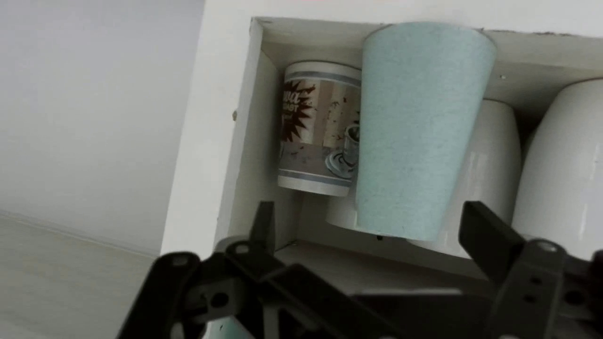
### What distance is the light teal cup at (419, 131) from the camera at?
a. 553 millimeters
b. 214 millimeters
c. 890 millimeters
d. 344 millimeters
b

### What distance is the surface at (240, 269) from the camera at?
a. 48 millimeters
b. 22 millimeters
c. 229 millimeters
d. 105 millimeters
d

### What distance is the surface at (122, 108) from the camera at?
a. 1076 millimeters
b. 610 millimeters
b

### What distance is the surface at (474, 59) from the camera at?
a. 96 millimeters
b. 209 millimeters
b

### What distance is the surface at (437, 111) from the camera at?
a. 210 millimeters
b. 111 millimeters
a

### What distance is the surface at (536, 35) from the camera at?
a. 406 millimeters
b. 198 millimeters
b

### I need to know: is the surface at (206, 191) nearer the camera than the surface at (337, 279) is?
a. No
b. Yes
b

